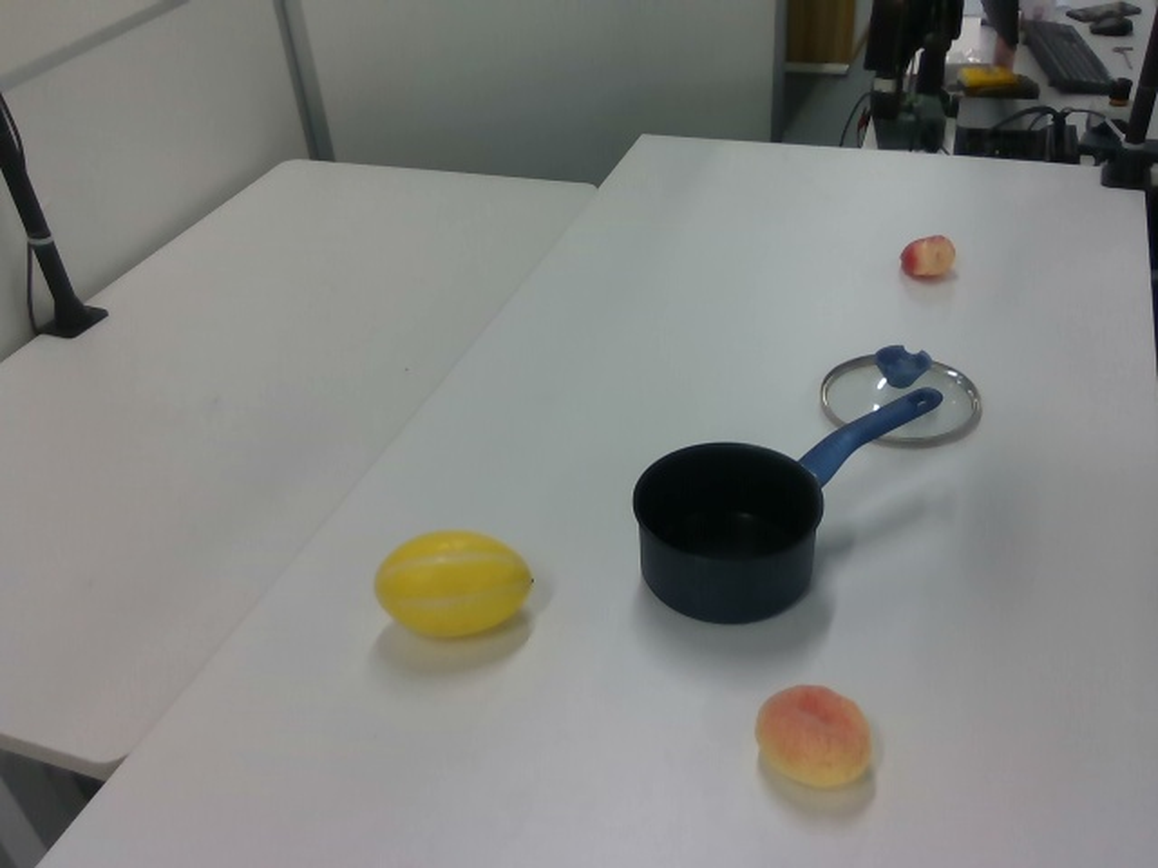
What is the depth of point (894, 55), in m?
0.922
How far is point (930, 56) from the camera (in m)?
1.018
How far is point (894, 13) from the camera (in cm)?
90.8
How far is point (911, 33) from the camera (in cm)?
94.8
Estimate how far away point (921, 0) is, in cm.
93.3
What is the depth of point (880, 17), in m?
0.916
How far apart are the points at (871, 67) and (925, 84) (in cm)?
12.4
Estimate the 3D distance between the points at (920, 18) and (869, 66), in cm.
6.1
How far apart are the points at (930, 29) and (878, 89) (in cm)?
7.4
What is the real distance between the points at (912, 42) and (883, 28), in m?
0.032
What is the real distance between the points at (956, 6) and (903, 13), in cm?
12.2
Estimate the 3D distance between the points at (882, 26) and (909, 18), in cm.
2.9
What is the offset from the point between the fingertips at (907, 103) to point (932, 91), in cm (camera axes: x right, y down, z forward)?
3.1, -1.9, 2.4
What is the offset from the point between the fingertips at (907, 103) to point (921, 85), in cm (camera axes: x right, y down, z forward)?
2.2, -2.5, 2.8
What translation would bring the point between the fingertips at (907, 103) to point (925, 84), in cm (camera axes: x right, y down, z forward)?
2.4, -2.6, 2.5
